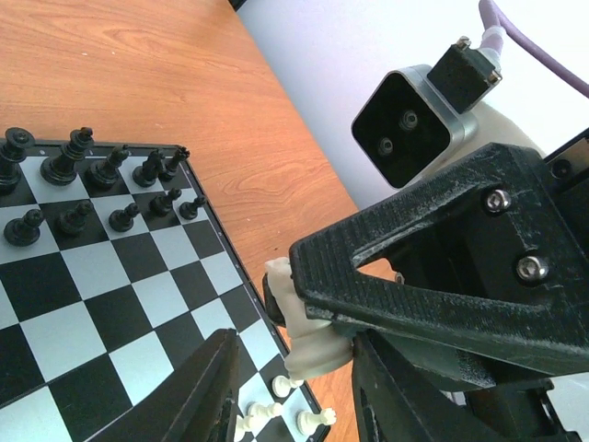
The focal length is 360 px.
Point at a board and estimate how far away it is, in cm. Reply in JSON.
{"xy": [105, 308], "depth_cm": 20.8}
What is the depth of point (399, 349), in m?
0.11
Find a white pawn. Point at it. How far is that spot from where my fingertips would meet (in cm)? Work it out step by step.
Where the fingertips would meet: at (296, 353), depth ≈ 9.5 cm
White pawn: at (307, 421), depth ≈ 27.8 cm
Forward = object depth − fingertip depth = 27.8 − 9.5 = 18.3 cm
Right of the fingertips ≈ 1.1 cm
Down from the fingertips ≈ 12.0 cm
Distance = √(forward² + right² + down²) = √(18.3² + 1.1² + 12.0²) = 21.9 cm
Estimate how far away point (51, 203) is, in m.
0.21
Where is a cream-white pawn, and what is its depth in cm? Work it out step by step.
Pixel: (264, 412)
Opposite edges: (248, 410), (282, 410)
Size in pixels = 282 − 248 = 34 px
Physical size ≈ 2.3 cm
Distance from the camera = focal length × physical size / size in pixels = 360 × 2.3 / 34 = 24.4 cm
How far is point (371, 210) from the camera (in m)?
0.10
